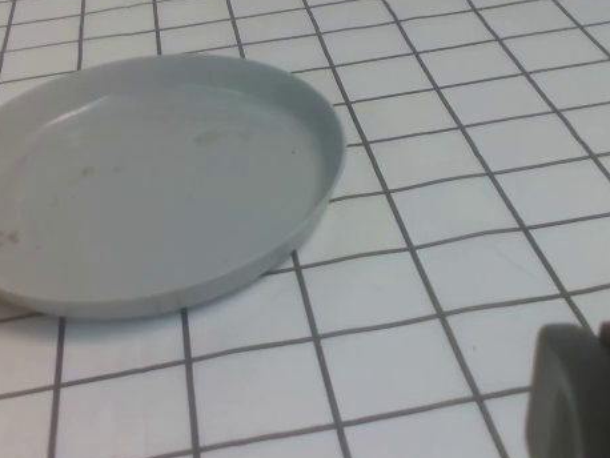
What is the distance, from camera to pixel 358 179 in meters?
0.404

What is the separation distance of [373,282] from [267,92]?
0.499 feet

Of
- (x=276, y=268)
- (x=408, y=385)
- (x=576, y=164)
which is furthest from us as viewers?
(x=576, y=164)

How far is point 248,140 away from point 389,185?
0.263 ft

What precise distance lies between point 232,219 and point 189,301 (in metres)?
0.062

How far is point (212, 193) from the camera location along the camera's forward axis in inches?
15.37

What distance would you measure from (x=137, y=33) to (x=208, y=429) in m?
0.339

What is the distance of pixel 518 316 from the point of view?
1.063 feet

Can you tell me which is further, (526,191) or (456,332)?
(526,191)

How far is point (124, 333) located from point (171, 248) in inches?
1.93

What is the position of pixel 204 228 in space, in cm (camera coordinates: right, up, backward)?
(-4.6, 0.0, -37.0)

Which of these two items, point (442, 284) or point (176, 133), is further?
point (176, 133)

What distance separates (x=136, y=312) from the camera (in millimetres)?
320

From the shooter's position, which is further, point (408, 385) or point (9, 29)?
point (9, 29)

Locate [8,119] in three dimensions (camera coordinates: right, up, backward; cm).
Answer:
(-15.6, 5.8, -42.7)

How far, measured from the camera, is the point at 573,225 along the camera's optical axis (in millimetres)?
367

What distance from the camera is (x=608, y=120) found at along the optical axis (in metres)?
0.431

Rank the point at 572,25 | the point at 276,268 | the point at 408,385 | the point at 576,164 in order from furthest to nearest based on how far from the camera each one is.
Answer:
the point at 572,25, the point at 576,164, the point at 276,268, the point at 408,385

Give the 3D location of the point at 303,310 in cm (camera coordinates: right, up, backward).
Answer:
(-0.1, -3.4, -33.2)

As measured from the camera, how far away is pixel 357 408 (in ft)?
0.958

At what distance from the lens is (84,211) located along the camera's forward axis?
38.5 cm

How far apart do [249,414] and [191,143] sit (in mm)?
180

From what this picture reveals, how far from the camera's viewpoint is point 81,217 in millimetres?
381
